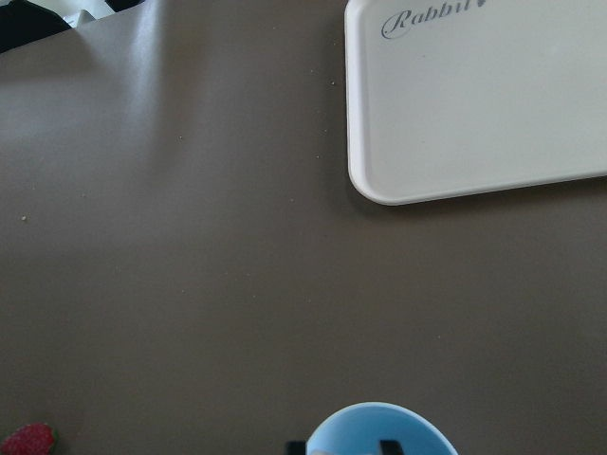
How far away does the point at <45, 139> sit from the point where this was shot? 50.8 cm
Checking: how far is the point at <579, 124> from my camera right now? 28.9 cm
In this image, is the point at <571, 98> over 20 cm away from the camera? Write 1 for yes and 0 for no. 1
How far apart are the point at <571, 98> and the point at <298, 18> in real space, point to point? 25.4 cm
